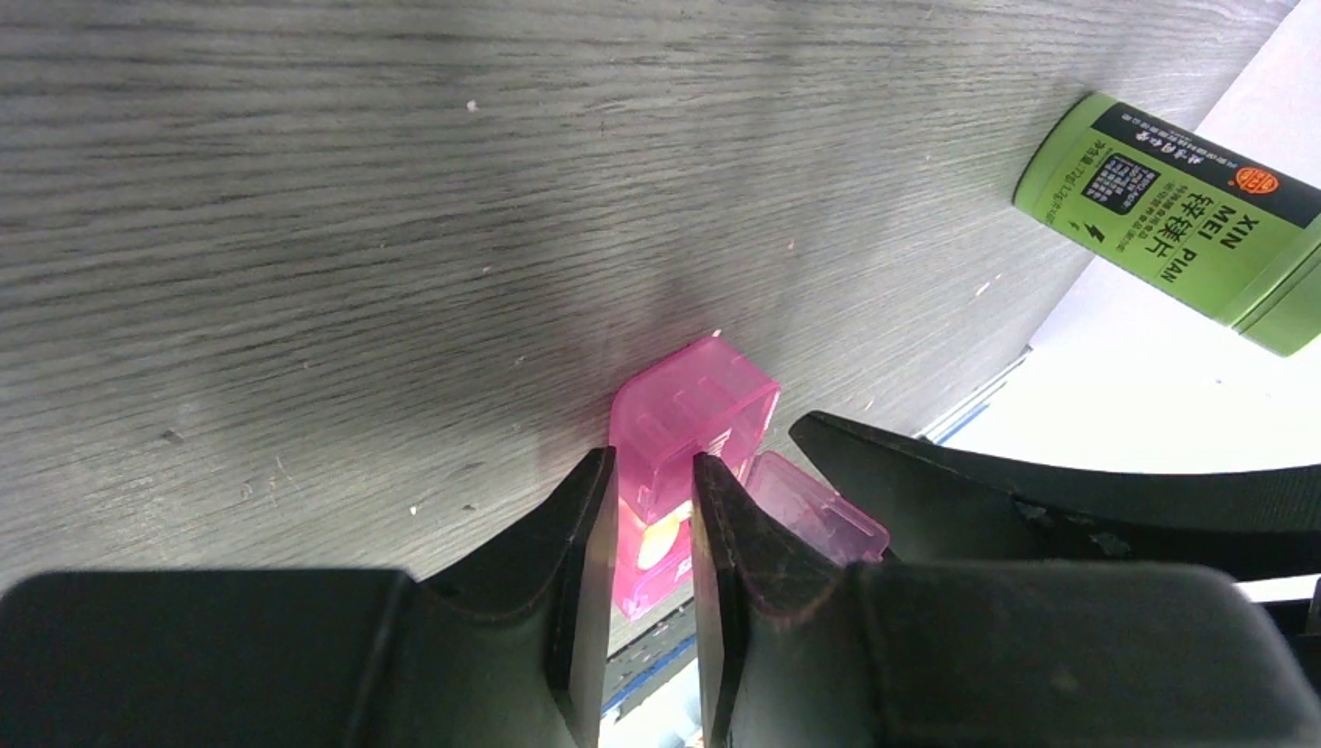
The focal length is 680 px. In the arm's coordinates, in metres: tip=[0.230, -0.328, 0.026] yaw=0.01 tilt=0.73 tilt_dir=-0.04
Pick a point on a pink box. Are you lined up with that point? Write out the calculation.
Pink box: at (804, 505)
Going straight down, the gripper lands at: (645, 458)
Error right in the image ≈ 0.029 m
Error up in the image ≈ -0.022 m
Image right, in the arm's axes = (cos(yaw), sin(yaw)) = (cos(0.01), sin(0.01)) = (1.000, 0.010)
Image up, in the arm's axes = (-sin(yaw), cos(yaw)) = (-0.010, 1.000)
Move = error right * image right + error up * image up = 0.029 * (1.000, 0.010) + (-0.022) * (-0.010, 1.000) = (0.029, -0.022) m
Goal = tip + move = (0.230, -0.328) + (0.029, -0.022) = (0.259, -0.350) m
Length of the move = sqrt(0.029^2 + (-0.022)^2) = 0.036 m
Lined up (within 0.02 m)? 0.036 >= 0.02, so no
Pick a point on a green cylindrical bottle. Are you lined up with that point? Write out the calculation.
Green cylindrical bottle: at (1195, 217)
Going straight down, the gripper lands at: (645, 458)
Error right in the image ≈ 0.198 m
Error up in the image ≈ -0.011 m (measured parallel to the ground, though from here the point appears above the landing spot)
Image right, in the arm's axes = (cos(yaw), sin(yaw)) = (cos(0.01), sin(0.01)) = (1.000, 0.010)
Image up, in the arm's axes = (-sin(yaw), cos(yaw)) = (-0.010, 1.000)
Move = error right * image right + error up * image up = 0.198 * (1.000, 0.010) + (-0.011) * (-0.010, 1.000) = (0.198, -0.009) m
Goal = tip + move = (0.230, -0.328) + (0.198, -0.009) = (0.428, -0.337) m
Length of the move = sqrt(0.198^2 + (-0.009)^2) = 0.198 m
Lined up (within 0.02 m)? 0.198 >= 0.02, so no
